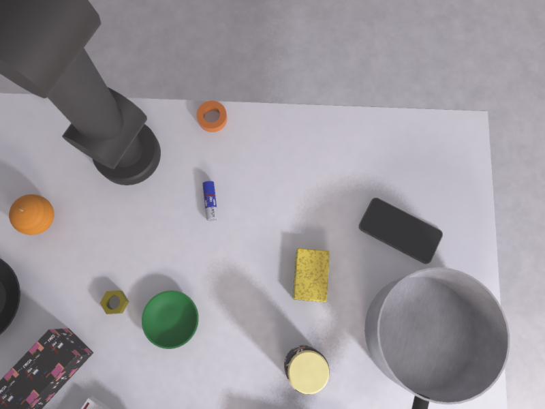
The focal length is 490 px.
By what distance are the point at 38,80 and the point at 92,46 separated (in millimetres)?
1523

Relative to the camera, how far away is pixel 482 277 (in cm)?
87.3

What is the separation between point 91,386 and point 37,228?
283mm

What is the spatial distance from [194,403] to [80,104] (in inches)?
20.29

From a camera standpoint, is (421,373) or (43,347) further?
(421,373)

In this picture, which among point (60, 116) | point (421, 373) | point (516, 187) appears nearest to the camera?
point (421, 373)

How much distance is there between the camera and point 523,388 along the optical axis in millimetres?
1592

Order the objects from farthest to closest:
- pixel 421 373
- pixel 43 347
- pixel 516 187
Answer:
pixel 516 187 → pixel 421 373 → pixel 43 347

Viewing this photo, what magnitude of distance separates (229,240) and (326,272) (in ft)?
0.597

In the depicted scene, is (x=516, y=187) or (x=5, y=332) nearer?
(x=5, y=332)

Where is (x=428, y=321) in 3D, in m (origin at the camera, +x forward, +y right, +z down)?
(0.852, 0.270, 0.203)

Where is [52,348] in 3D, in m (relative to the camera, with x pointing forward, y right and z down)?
(0.762, -0.342, 0.223)

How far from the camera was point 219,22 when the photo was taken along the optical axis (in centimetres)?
187.8

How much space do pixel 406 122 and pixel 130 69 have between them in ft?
4.060

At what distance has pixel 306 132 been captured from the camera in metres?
0.932

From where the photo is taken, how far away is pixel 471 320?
2.798 feet

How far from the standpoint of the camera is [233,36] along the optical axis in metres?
1.865

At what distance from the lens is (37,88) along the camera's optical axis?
486 millimetres

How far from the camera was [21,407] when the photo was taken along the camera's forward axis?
2.436ft

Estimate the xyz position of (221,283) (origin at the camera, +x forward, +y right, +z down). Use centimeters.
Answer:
(86.7, -9.0, 13.9)

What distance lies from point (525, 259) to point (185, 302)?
131.9 cm

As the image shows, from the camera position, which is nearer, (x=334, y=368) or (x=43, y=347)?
(x=43, y=347)

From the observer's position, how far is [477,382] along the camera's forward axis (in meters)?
0.760
